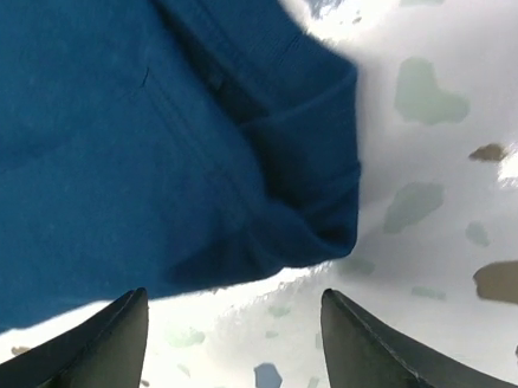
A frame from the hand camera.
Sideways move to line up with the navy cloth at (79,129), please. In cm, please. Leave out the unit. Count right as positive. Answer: -5.6
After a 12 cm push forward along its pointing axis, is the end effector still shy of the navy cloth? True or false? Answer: false
